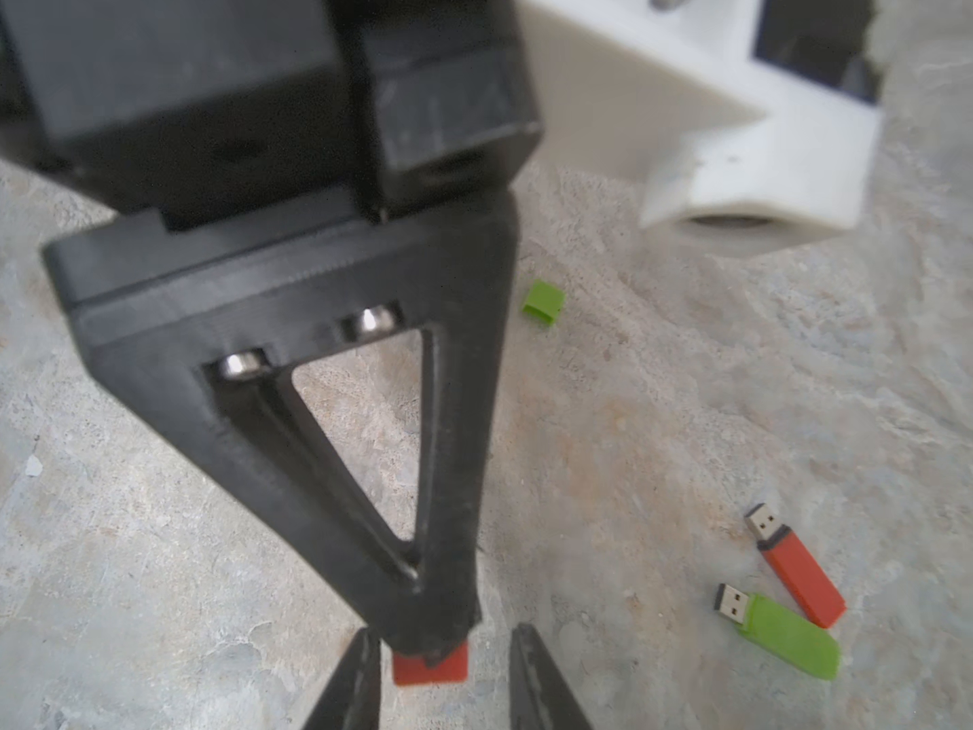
Input: If a detector's box slid from the green drive @ (789, 632) onto the loose green cap @ (543, 302) by mistake, did it slide right or left?
Output: Left
Input: Scanning the image from left to right, is the green drive @ (789, 632) passed before the loose green cap @ (543, 302)?
Output: No
Input: From the camera's perspective, if the gripper moves sideways to knock the red drive @ (799, 566) aside, is the gripper side farthest from the red drive @ (799, 566) its right or left?
Output: Left
